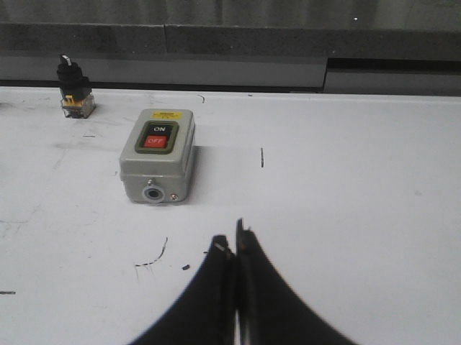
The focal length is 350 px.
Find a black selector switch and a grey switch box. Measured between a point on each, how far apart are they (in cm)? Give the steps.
Black selector switch: at (73, 88), depth ≈ 43.7 cm
Grey switch box: at (157, 154), depth ≈ 31.0 cm
Difference across the image ≈ 15.2 cm
Depth difference = 43.7 - 31.0 = 12.7 cm
Total distance = √(difference across the image² + depth difference²) = √(15.2² + 12.7²) = 19.8 cm
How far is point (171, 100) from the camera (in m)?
0.503
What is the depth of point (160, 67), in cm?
51.5
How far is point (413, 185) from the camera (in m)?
0.355
